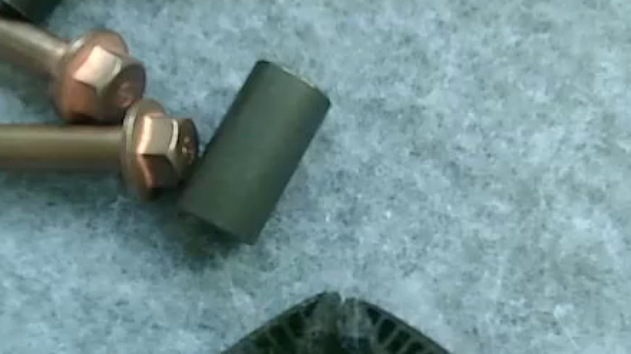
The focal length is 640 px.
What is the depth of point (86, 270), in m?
0.135
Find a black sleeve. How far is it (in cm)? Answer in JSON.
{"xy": [254, 152], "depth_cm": 12.4}
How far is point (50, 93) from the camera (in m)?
0.128
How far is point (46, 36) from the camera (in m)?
0.131
